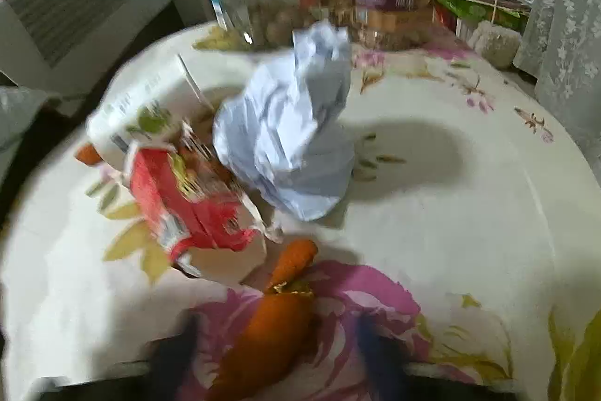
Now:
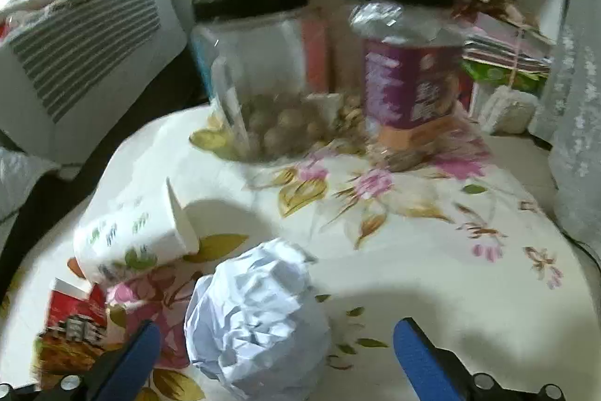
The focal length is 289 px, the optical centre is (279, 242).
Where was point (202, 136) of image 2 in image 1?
[205, 44]
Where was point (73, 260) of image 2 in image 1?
[84, 147]
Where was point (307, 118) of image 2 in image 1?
[303, 17]
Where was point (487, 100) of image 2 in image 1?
[471, 35]
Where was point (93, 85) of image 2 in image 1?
[86, 33]
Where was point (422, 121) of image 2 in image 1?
[405, 9]
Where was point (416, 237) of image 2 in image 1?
[414, 89]
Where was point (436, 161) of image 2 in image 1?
[423, 48]
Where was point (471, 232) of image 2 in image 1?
[463, 90]
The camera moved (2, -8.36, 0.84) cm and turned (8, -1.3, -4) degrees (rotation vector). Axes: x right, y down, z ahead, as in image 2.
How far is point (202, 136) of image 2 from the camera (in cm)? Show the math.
In image 1: (205, 44)
Lens distortion: too large to triangulate
Depth by eye ~ 30.1 cm
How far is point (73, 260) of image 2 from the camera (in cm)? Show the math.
In image 1: (84, 147)
Lens distortion: too large to triangulate
Depth by eye ~ 21.7 cm
